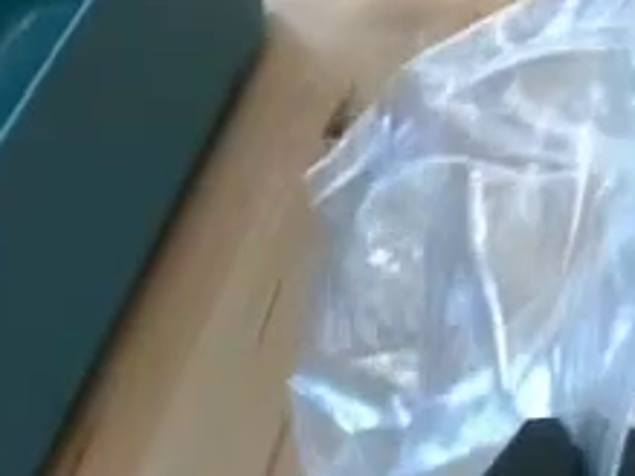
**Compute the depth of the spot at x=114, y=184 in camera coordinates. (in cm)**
29.1cm.

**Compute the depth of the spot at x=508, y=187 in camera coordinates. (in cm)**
22.7cm.

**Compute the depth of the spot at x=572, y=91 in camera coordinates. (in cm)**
23.0cm.

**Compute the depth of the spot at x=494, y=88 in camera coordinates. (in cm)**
24.7cm.

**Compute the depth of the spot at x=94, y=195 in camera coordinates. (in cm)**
28.4cm.

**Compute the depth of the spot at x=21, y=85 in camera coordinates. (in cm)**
42.7cm.

